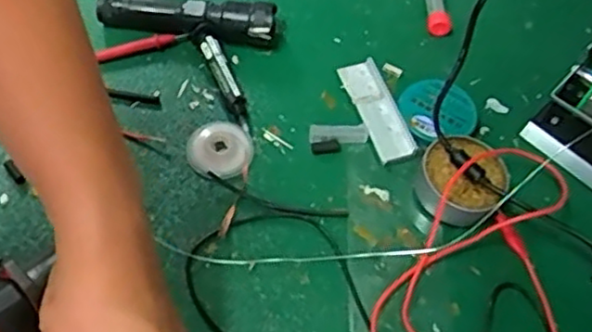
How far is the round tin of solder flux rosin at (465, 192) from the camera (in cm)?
50.7
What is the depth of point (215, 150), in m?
0.54
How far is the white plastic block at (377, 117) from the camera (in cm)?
56.0
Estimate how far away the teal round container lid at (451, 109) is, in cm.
54.9
